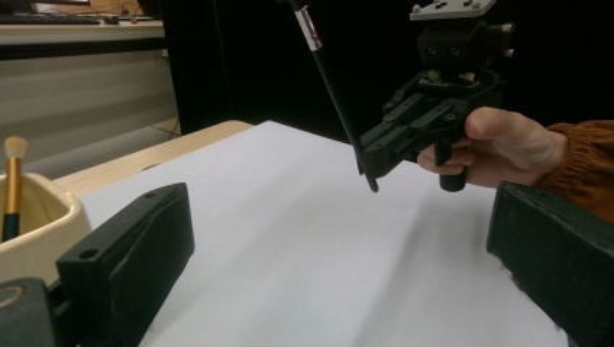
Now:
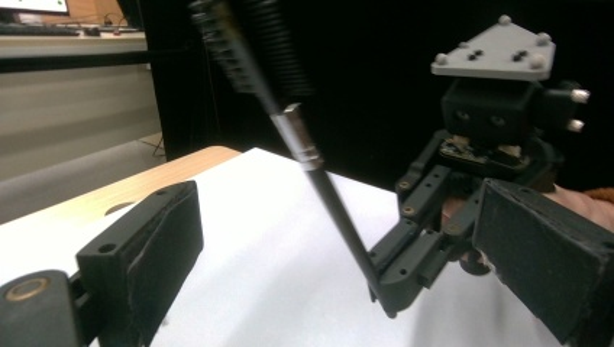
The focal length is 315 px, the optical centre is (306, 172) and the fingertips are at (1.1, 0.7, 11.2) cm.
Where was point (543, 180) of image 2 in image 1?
[489, 94]
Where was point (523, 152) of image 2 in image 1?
[476, 77]
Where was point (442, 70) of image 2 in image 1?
[417, 16]
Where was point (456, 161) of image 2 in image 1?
[429, 88]
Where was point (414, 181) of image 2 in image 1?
[397, 102]
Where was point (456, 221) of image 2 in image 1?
[421, 119]
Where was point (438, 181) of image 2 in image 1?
[413, 101]
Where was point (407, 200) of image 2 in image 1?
[389, 112]
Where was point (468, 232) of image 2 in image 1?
[430, 126]
